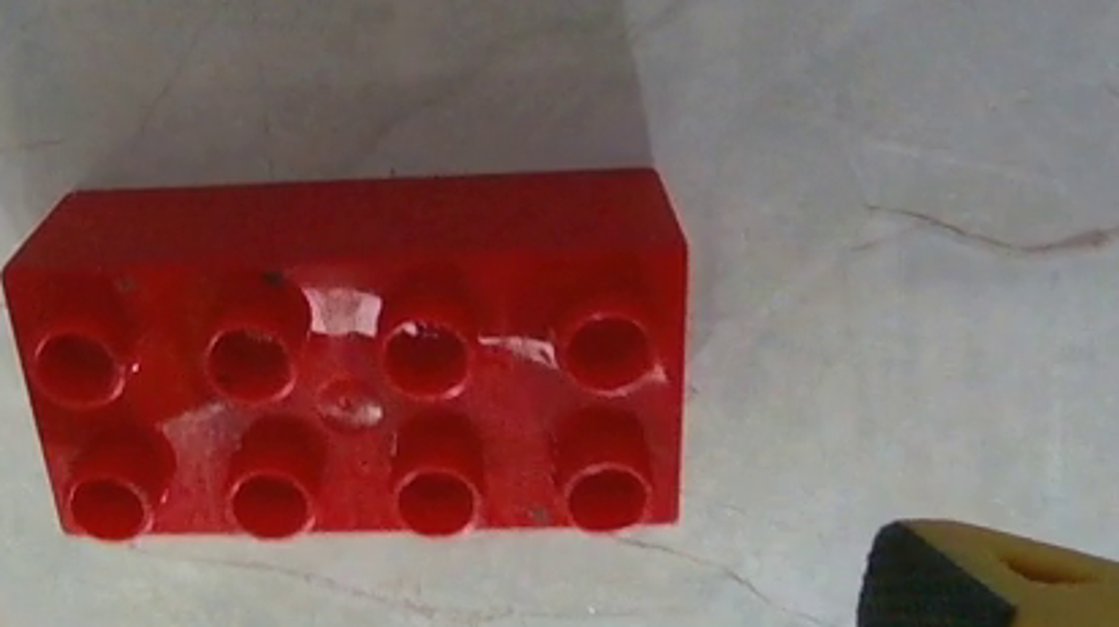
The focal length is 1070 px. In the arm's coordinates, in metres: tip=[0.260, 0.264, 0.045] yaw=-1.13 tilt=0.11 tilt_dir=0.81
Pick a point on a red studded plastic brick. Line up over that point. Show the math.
Red studded plastic brick: pixel (438, 356)
Where the gripper would land: (431, 512)
Offset right in the image: about 0.001 m
Offset up in the image: about 0.016 m
Image right, in the arm's axes = (cos(yaw), sin(yaw)) = (cos(-1.13), sin(-1.13)) = (0.427, -0.904)
Image up, in the arm's axes = (-sin(yaw), cos(yaw)) = (0.904, 0.427)
Move = offset right * image right + offset up * image up = 0.001 * (0.427, -0.904) + 0.016 * (0.904, 0.427) = (0.015, 0.006) m
Goal = tip + move = (0.260, 0.264) + (0.015, 0.006) = (0.275, 0.270) m
Length of the move = sqrt(0.015^2 + 0.006^2) = 0.016 m
Lined up to begin with (within 0.02 m)? 0.016 < 0.02, so yes
